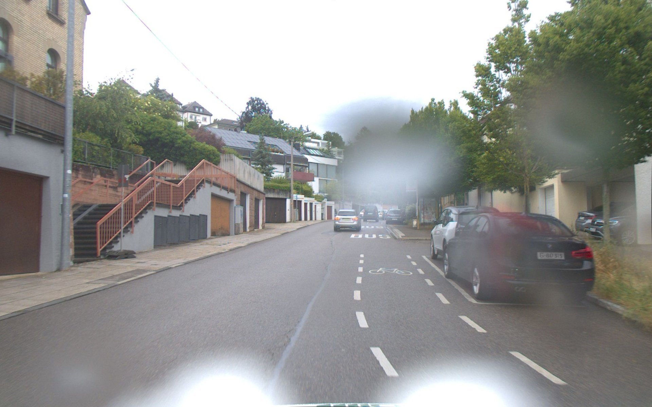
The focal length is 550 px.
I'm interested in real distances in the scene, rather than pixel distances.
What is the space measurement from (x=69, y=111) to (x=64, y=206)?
228cm

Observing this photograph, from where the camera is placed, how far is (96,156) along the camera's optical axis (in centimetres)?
2155

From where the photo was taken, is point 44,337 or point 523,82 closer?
point 44,337

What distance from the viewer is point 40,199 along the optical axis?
13.1 metres

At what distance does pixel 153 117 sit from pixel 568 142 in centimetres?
2624

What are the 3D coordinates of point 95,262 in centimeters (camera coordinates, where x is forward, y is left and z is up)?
(1499, 643, -161)

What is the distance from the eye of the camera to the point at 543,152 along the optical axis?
1167 cm

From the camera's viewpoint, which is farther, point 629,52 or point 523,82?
point 523,82

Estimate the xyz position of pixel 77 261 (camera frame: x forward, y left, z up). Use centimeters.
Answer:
(1433, 663, -152)

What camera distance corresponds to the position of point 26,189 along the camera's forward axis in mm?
12939

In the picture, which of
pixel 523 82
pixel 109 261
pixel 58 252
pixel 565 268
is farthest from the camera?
pixel 109 261

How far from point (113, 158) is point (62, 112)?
29.3 ft

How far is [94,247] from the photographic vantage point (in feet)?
53.2

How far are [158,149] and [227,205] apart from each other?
542cm

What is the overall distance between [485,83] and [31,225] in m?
13.7

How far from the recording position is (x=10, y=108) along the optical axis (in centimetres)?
1190

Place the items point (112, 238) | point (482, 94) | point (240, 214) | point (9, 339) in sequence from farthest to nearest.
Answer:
point (240, 214), point (482, 94), point (112, 238), point (9, 339)

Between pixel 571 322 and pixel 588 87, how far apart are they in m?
4.84

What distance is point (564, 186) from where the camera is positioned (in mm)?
24113

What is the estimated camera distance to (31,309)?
8444mm

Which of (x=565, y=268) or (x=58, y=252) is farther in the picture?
(x=58, y=252)

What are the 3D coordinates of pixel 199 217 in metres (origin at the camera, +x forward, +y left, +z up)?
(26.08, 6.28, -0.78)

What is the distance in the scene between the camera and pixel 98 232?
1559cm
